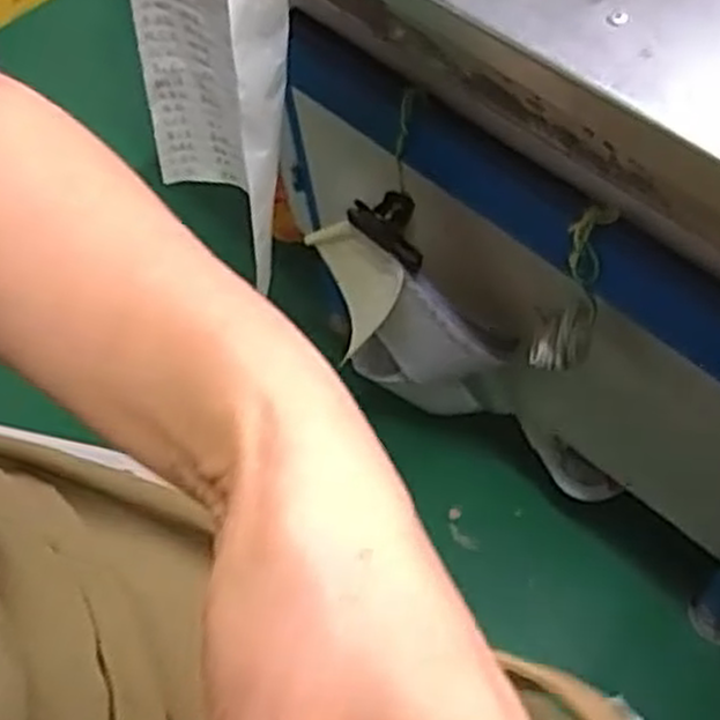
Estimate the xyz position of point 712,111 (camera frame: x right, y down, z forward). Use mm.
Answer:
(155, -109, 378)

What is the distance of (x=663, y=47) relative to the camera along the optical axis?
1.254ft

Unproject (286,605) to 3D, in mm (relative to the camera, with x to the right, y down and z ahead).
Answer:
(-14, 46, 185)

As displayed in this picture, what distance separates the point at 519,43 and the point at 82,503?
29.6cm

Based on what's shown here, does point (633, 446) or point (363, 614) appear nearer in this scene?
point (363, 614)

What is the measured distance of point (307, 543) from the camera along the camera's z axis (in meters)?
0.19

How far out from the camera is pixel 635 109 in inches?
14.65

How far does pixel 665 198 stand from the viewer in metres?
0.38

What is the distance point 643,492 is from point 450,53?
23.63 inches

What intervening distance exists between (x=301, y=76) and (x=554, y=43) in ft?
1.20

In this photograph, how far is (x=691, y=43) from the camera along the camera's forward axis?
38.6cm

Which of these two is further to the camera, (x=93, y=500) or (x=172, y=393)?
(x=93, y=500)

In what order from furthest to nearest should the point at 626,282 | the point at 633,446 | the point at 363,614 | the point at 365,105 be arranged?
the point at 633,446 → the point at 365,105 → the point at 626,282 → the point at 363,614

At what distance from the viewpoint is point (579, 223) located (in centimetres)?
57.7

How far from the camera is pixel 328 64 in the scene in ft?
2.28

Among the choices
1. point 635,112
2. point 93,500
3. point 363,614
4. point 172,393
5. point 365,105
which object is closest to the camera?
point 363,614

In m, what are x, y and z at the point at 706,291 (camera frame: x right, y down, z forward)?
(0.220, -0.043, 0.558)

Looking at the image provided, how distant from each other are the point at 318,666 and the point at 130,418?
88mm

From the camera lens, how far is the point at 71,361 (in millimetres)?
247

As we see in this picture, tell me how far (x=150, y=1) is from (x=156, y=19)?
0.56 inches

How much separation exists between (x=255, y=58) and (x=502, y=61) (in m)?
0.18

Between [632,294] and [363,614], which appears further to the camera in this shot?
[632,294]

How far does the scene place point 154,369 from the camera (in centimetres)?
22.6
